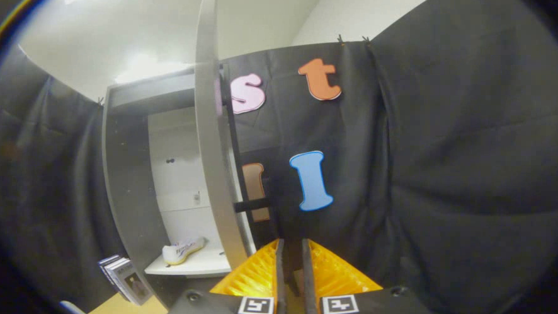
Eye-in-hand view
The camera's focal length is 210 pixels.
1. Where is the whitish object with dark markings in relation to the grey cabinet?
It is lying on a white shelf inside the open cabinet.
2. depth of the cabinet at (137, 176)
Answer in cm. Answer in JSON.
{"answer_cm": 56.5}
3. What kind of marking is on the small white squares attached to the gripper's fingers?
They carry black-and-white square-patterned fiducial markers.
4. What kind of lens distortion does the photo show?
Wide-angle, fisheye-like distortion
